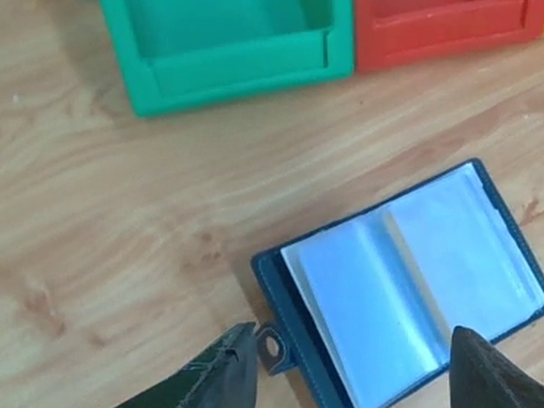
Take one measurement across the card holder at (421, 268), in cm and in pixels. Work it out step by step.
Actual size ~ 9.9 cm
Edge pixels: (346, 218), (436, 374)
Size in the image = sqrt((436 - 346)**2 + (374 - 218)**2) = 180 px
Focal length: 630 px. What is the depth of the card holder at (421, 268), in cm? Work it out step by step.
Depth = focal length * actual size / size in the image = 630 * 9.9 / 180 = 34.6 cm
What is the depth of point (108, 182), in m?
0.34
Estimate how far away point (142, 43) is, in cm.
35.7
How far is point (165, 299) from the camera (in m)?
0.34
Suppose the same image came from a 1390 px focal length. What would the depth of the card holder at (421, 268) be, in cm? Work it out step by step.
Depth = focal length * actual size / size in the image = 1390 * 9.9 / 180 = 76.5 cm
